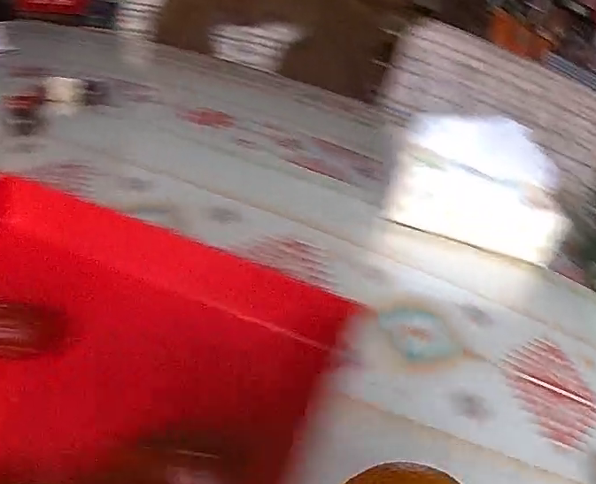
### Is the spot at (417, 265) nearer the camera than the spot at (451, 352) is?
no

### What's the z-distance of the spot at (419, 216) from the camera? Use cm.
The camera is separated from the spot at (419, 216) by 41.2cm.

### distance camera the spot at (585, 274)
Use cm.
Looking through the camera, the spot at (585, 274) is about 45.2cm away.

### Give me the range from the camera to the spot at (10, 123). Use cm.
Looking through the camera, the spot at (10, 123) is about 44.2cm away.

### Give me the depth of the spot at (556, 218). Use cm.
The spot at (556, 218) lies at roughly 40.7cm from the camera.

